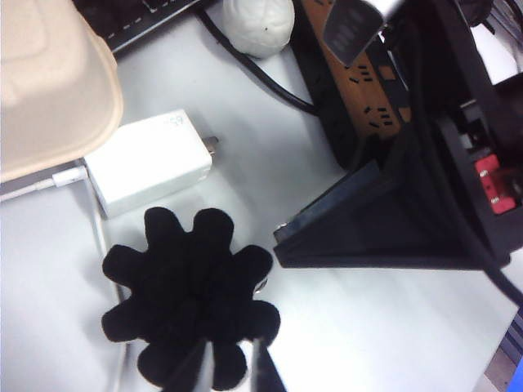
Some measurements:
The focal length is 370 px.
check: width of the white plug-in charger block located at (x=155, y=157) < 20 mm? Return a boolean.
false
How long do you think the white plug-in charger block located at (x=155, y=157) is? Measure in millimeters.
67 mm
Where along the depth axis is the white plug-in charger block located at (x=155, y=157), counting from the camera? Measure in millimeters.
219 mm
